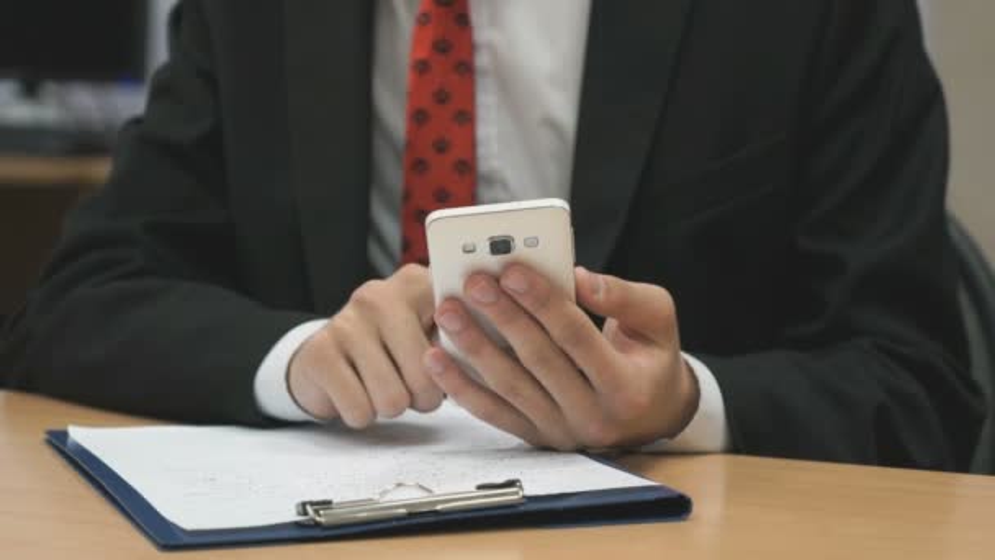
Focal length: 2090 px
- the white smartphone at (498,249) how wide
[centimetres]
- Probably around 6.8 cm.
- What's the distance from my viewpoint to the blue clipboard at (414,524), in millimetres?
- Depth: 901 mm.
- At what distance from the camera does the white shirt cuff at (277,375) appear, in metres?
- About 1.150 m from the camera.
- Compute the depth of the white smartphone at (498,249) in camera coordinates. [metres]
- About 0.974 m.
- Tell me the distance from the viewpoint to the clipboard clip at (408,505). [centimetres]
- Depth: 90.4 cm.
